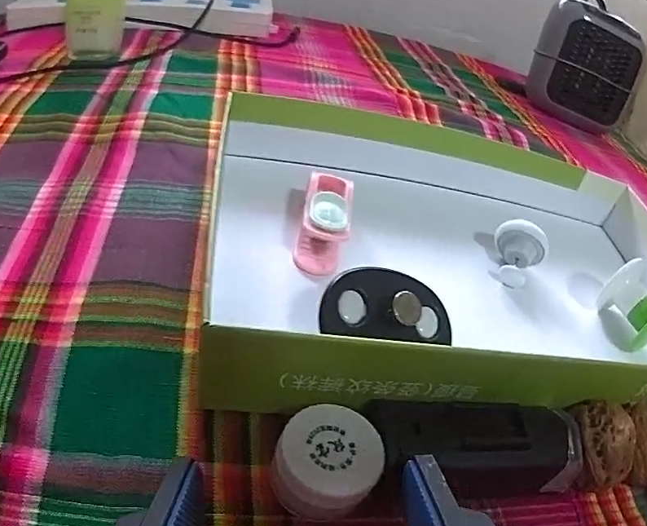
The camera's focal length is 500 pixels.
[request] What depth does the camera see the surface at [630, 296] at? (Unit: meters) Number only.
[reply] 0.201
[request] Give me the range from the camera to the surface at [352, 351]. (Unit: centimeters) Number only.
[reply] 12.3
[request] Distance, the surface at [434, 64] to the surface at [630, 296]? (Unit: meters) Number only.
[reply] 0.371
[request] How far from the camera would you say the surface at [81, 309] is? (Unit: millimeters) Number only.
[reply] 154
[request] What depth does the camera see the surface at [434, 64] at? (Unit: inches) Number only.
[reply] 19.5
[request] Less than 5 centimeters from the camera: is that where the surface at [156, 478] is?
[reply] No.
